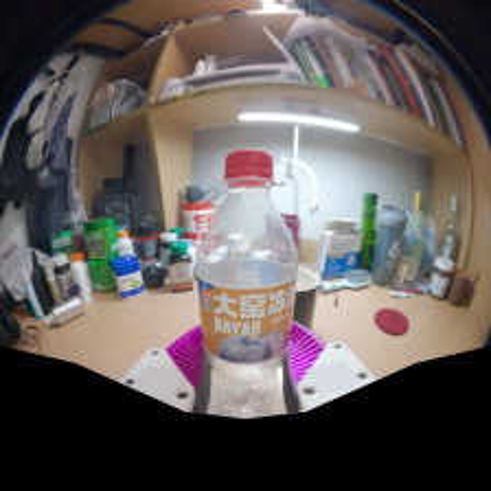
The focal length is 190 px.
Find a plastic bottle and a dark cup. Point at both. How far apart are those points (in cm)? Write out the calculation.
Plastic bottle: at (246, 297), depth ~ 7.9 cm
Dark cup: at (307, 281), depth ~ 31.9 cm
Gap across the image ~ 11.5 cm
Depth gap = 31.9 - 7.9 = 24.0 cm
Total distance = sqrt(gap across the image**2 + depth gap**2) = sqrt(11.5**2 + 24.0**2) = 26.6 cm
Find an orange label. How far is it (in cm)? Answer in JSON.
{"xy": [242, 325], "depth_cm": 8.2}
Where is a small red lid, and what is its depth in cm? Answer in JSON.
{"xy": [240, 165], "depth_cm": 8.8}
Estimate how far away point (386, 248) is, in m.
0.412
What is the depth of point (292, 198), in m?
0.722
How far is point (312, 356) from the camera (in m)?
0.084
